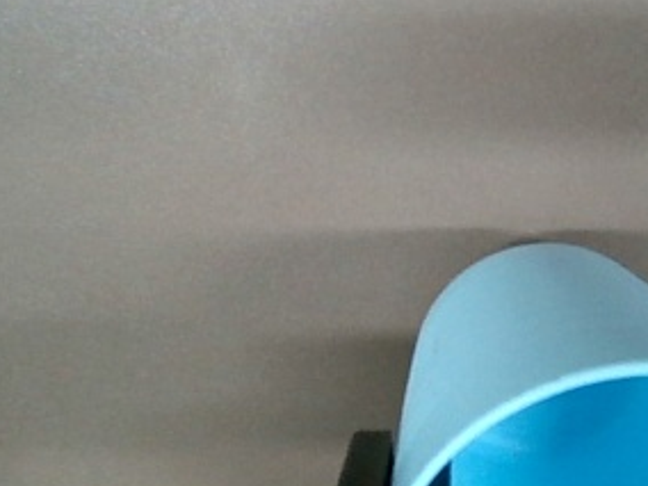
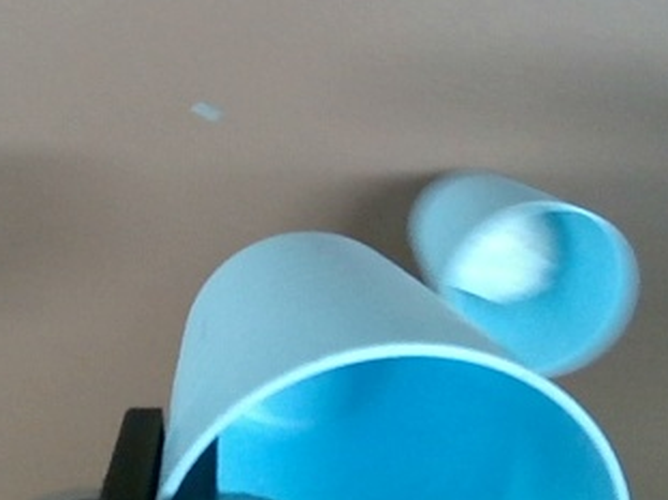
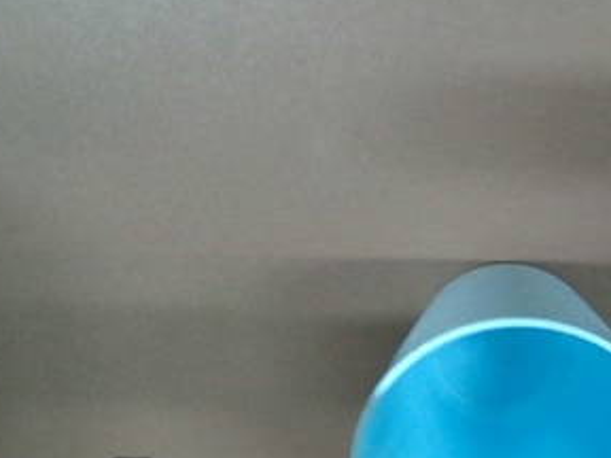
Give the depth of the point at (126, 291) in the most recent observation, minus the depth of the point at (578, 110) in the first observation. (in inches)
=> 3.4
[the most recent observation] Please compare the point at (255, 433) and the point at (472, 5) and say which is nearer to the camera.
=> point at (472, 5)
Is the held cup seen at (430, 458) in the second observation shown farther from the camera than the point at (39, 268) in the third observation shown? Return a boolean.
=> False
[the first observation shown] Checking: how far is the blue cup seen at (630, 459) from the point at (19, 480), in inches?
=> 6.2
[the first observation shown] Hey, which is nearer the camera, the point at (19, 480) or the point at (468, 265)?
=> point at (468, 265)
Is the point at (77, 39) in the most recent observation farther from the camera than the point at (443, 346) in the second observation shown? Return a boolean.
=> True
